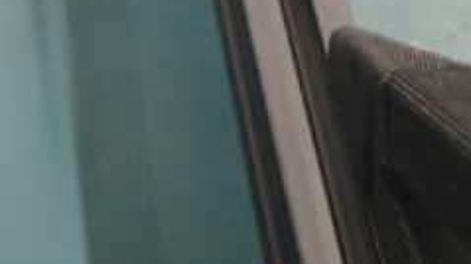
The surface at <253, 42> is 1.3 inches above the table.
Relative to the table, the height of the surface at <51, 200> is 0.0 inches.
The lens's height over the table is 8.0 inches.
